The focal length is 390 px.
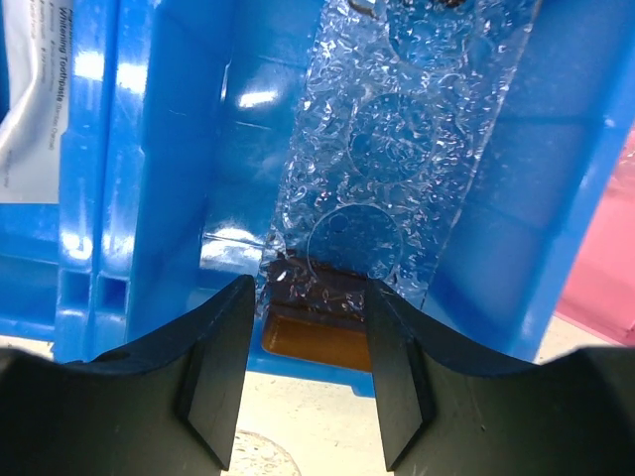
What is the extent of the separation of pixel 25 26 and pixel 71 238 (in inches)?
4.39

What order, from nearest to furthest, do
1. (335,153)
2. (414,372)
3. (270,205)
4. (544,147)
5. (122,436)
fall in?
(122,436)
(414,372)
(544,147)
(335,153)
(270,205)

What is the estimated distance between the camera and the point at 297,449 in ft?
0.931

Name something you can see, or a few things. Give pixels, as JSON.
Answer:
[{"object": "clear holder", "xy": [397, 130]}]

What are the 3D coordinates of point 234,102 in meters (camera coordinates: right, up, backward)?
(-0.042, 0.070, -0.204)

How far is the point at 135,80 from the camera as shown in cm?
10.3

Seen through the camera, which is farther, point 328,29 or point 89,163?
point 328,29

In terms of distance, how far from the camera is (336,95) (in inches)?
5.86

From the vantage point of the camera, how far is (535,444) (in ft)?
0.136

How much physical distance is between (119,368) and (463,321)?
5.10 inches

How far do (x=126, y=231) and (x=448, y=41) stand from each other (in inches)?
5.21

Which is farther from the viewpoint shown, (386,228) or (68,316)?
(386,228)

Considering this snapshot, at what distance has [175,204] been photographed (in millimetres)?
152

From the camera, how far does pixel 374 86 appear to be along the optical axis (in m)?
0.149

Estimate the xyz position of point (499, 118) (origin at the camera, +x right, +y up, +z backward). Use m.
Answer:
(0.073, 0.047, -0.154)

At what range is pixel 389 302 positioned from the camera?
0.364 ft

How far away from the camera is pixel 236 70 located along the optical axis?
19.9 centimetres

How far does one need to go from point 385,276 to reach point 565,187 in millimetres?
77
